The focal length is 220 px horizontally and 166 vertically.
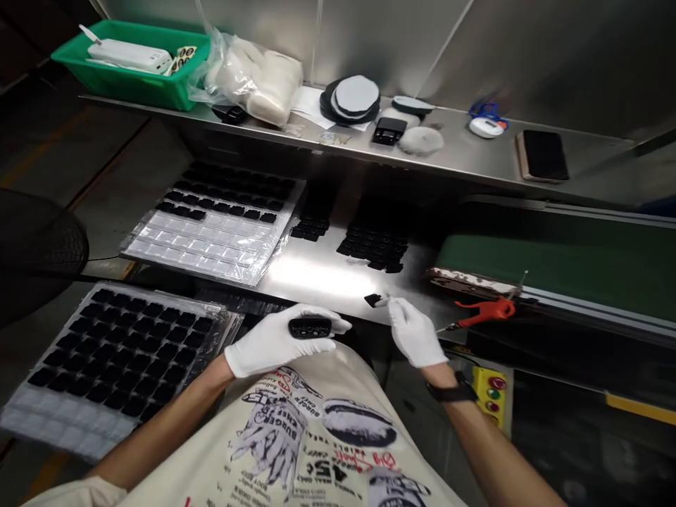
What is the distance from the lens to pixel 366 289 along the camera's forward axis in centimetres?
74.8

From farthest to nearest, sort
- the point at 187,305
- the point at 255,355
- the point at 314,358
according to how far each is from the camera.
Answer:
the point at 187,305 → the point at 314,358 → the point at 255,355

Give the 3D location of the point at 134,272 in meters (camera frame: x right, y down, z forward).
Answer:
(-1.406, 0.178, 1.284)

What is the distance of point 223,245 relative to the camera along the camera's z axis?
0.668 meters

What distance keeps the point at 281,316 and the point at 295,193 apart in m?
0.660

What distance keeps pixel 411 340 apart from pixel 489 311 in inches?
12.41

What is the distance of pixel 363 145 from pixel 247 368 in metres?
0.519

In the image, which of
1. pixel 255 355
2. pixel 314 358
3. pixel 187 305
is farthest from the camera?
pixel 187 305

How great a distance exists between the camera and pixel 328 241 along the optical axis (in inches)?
31.18

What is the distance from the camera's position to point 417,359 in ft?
1.225

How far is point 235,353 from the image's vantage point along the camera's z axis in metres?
0.256

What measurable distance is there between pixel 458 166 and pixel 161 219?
85.0 cm

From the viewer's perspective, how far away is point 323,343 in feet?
0.879

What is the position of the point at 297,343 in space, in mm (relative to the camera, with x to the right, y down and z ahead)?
(-51, 147, 265)

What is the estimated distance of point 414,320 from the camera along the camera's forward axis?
39.9cm

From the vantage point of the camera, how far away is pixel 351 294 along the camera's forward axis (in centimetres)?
72.4

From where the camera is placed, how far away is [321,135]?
0.425 metres

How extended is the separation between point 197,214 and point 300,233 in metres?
0.369

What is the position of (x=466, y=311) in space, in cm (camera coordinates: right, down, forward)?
(39.4, 24.4, 78.9)

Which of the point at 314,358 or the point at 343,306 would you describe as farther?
the point at 343,306

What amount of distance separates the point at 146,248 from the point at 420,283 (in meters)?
0.919

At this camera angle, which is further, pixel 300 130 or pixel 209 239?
pixel 209 239

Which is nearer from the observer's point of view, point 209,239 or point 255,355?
point 255,355
